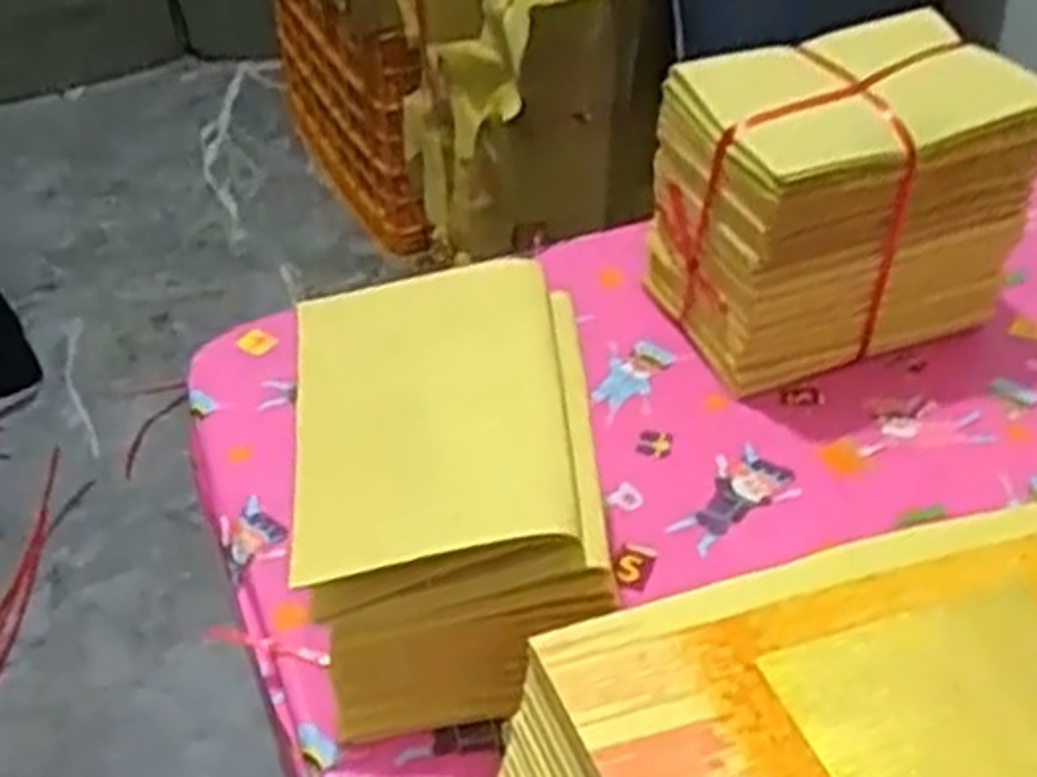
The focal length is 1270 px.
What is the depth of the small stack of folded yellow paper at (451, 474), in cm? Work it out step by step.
Edges: (451, 269), (451, 728)
True span ≈ 20.1 cm
Span in the image = 728 - 269 = 459 px
Depth = focal length × true span / span in the image = 1270 × 20.1 / 459 = 55.6 cm
